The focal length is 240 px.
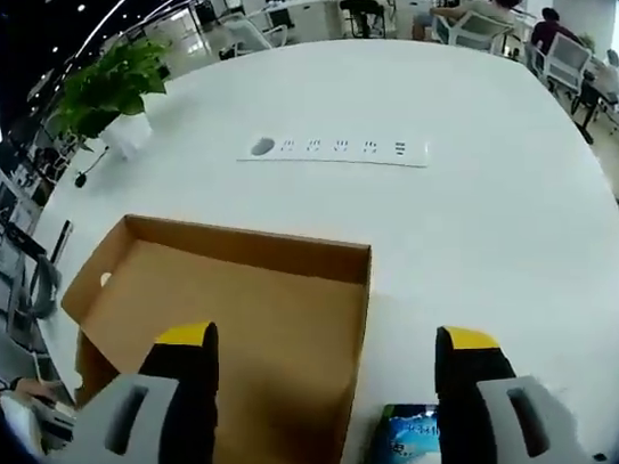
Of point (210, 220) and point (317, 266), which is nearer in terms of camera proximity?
point (317, 266)

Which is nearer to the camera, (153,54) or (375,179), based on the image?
(375,179)

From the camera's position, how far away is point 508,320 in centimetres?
16.8

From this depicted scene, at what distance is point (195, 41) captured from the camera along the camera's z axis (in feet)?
11.636

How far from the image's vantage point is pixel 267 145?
36.8 cm

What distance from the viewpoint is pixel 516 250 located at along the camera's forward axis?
198 millimetres

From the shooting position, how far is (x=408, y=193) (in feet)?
0.879

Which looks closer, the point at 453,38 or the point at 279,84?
the point at 279,84

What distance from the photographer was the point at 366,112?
36.3 centimetres

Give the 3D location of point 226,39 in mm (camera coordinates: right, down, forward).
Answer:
(-1612, -3571, 3222)

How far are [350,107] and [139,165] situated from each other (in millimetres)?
500

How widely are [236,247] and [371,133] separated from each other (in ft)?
0.845

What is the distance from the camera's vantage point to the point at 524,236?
202 mm

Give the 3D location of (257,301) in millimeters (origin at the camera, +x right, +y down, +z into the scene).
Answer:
(-44, 58, 192)

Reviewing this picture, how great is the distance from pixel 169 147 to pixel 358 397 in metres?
0.573

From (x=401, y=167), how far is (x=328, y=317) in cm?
21.6

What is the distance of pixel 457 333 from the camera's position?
0.082 meters

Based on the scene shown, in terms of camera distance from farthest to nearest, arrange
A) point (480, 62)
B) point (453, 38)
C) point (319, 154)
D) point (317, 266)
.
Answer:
point (453, 38) → point (480, 62) → point (319, 154) → point (317, 266)

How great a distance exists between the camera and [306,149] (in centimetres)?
34.1

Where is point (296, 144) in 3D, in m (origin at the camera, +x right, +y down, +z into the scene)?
(-0.020, -0.135, 0.354)

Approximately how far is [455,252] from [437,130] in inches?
8.08

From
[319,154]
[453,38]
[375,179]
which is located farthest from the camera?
[453,38]

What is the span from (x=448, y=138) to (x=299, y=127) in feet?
0.795
